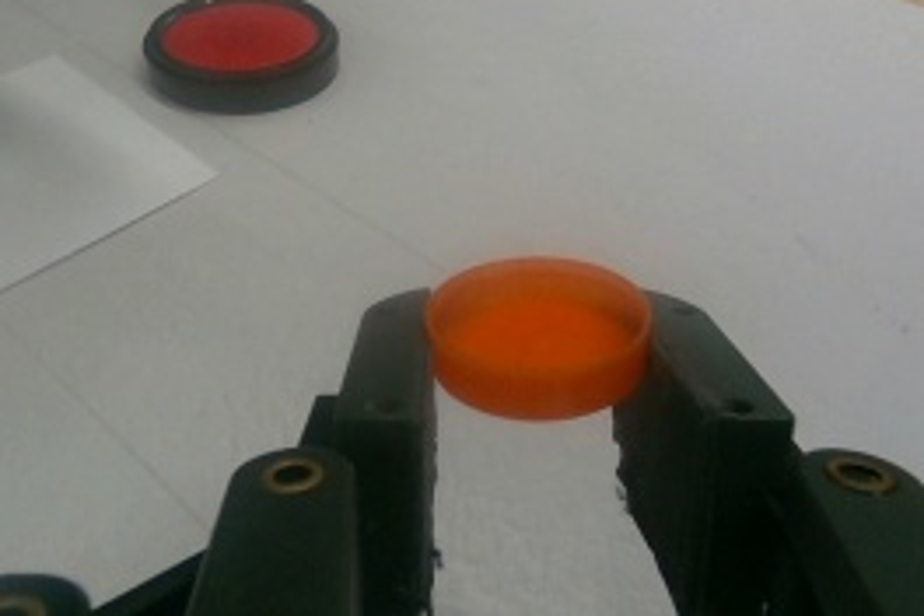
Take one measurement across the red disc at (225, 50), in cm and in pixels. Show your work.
Actual span ≈ 6.6 cm
Edges: (145, 50), (337, 50)
Span in the image = 337 - 145 = 192 px
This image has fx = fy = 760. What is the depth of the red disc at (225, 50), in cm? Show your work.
Distance = focal length · actual span / span in the image = 760 · 6.6 / 192 = 26.1 cm
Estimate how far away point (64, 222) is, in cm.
21.8
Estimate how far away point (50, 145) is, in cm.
24.2
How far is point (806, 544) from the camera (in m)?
0.065
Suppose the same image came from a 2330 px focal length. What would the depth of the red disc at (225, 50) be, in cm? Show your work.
Distance = focal length · actual span / span in the image = 2330 · 6.6 / 192 = 80.1 cm
